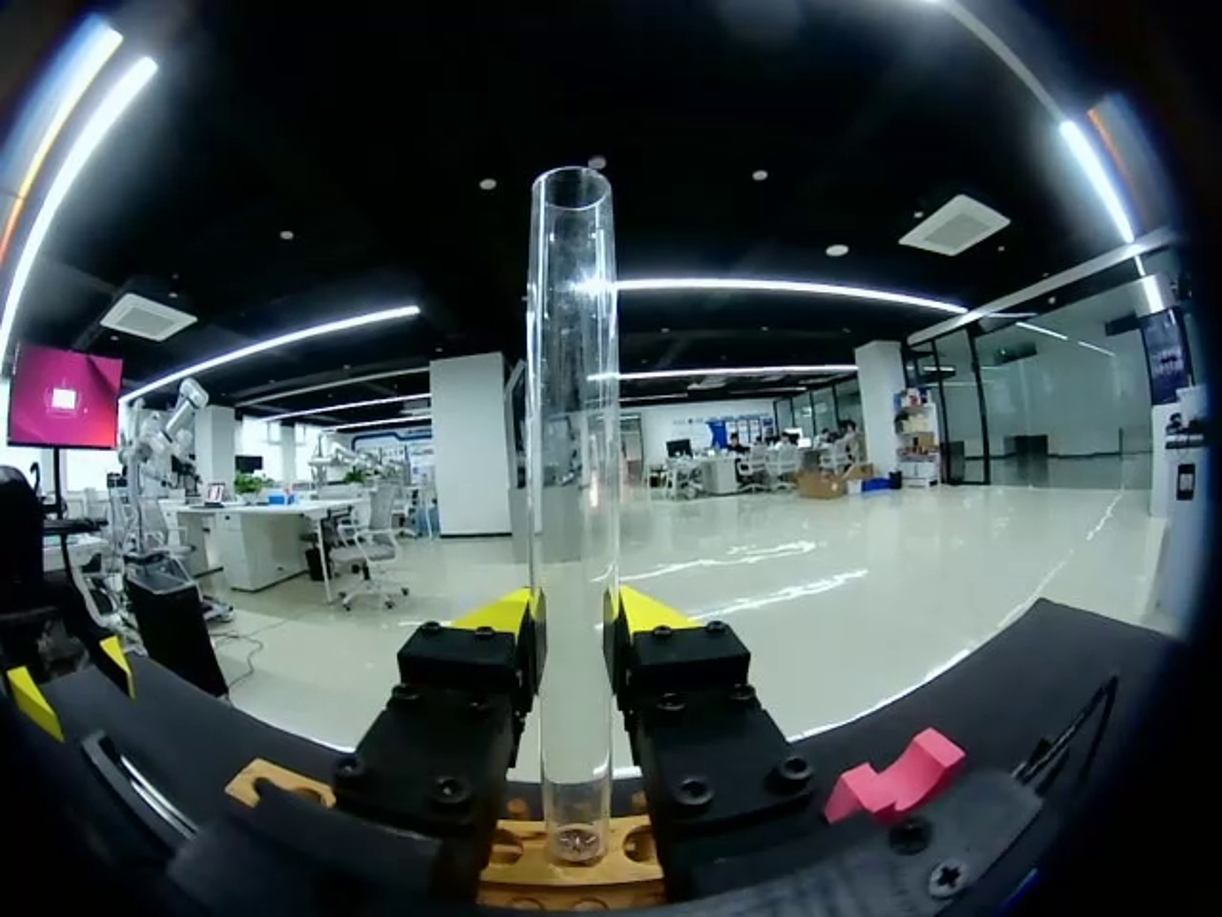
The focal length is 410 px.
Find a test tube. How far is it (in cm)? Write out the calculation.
Pixel: (569, 297)
Edge pixels: (529, 515), (617, 515)
Apparent span = 617 - 529 = 88 px
Physical span ≈ 2.1 cm
Distance from the camera = focal length * physical span / apparent span = 410 * 2.1 / 88 = 9.8 cm
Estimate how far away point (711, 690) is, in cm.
6.9
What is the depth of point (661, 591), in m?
2.629
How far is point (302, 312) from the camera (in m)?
3.079
